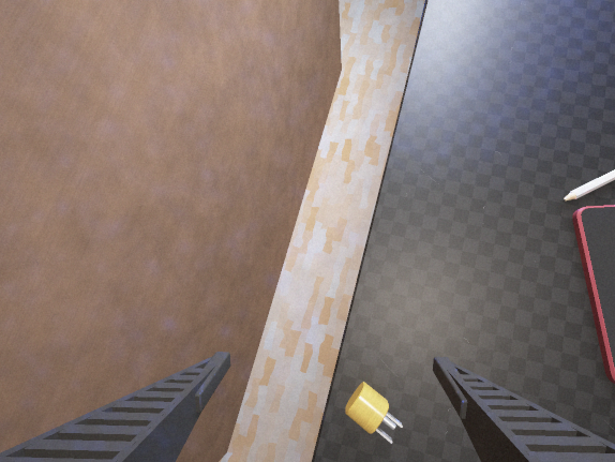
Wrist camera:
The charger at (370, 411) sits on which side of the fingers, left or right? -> Right, judging by the image.
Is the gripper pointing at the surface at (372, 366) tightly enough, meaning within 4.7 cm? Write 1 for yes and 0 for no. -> 0
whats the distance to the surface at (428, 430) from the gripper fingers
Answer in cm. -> Distance is 14.6 cm.
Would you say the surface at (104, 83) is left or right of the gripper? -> Left, judging by the image.
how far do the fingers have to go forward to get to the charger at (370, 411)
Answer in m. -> Approx. 0.058 m.
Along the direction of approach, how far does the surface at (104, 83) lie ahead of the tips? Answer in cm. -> Close to 19.5 cm.
